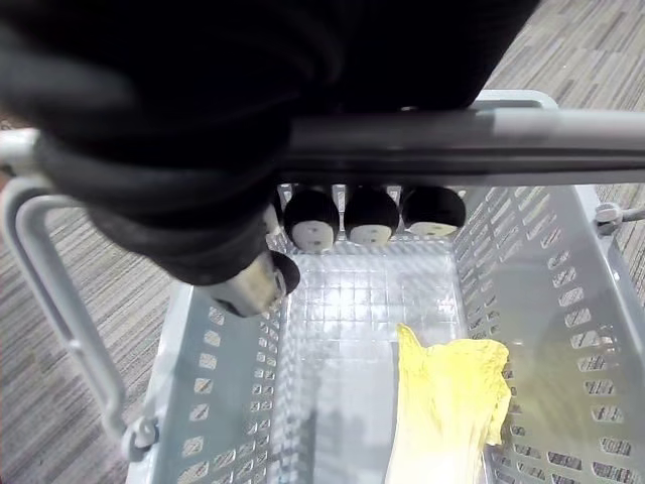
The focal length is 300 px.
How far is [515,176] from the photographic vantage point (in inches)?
3.43

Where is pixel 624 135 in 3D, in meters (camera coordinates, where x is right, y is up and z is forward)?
(0.083, 0.032, 0.081)

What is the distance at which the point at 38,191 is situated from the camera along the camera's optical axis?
0.287 feet

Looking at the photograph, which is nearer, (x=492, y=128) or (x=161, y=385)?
(x=492, y=128)

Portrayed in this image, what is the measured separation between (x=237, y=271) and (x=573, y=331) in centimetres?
24.0

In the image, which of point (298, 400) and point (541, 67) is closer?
point (298, 400)

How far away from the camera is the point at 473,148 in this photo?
0.079m

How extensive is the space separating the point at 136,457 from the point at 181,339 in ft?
0.197

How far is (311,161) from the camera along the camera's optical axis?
0.089 metres

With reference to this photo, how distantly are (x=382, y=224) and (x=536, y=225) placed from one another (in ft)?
0.704

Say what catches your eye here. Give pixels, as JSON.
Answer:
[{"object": "yellow leafy cabbage", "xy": [448, 394]}]

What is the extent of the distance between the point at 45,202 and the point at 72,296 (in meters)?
0.036

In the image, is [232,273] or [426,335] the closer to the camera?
[232,273]

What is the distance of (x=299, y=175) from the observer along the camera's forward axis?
9.4 cm

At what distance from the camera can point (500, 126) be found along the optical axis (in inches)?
3.08

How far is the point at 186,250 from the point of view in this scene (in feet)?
0.211

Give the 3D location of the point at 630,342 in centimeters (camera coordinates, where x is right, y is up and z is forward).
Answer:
(17.3, -4.9, 16.4)

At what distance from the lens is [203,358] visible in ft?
0.674
